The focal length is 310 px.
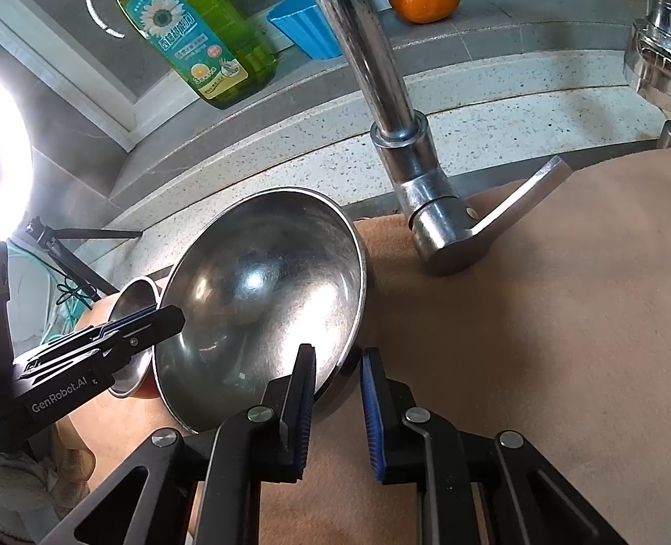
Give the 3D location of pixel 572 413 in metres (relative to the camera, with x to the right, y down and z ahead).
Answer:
(0.131, 0.077, 0.122)

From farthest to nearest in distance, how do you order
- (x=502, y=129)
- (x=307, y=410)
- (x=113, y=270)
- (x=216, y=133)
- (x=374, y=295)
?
(x=113, y=270) → (x=216, y=133) → (x=502, y=129) → (x=374, y=295) → (x=307, y=410)

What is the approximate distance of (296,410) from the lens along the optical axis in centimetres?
8.0

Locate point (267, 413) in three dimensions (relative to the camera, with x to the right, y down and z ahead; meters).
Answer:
(-0.018, 0.038, 0.077)

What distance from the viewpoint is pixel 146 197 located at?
0.39 metres

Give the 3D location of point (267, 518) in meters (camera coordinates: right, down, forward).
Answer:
(-0.048, 0.174, 0.167)

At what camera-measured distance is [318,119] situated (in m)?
0.30

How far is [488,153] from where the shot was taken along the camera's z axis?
244 millimetres

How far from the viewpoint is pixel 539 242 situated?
162 mm

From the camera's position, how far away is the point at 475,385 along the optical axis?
0.15m

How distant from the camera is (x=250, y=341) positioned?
185 millimetres

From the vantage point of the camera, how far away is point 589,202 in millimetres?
152

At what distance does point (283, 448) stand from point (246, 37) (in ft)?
1.12

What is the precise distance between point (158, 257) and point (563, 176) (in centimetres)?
45.9

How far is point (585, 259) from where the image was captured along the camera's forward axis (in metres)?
0.14

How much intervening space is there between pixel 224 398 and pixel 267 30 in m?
0.39

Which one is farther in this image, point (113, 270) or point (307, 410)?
point (113, 270)

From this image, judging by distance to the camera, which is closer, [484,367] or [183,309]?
[484,367]

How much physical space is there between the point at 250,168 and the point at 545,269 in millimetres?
327

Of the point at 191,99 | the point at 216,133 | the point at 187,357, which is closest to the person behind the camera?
the point at 187,357

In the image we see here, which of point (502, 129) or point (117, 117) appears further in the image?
point (117, 117)

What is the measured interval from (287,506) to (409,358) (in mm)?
132
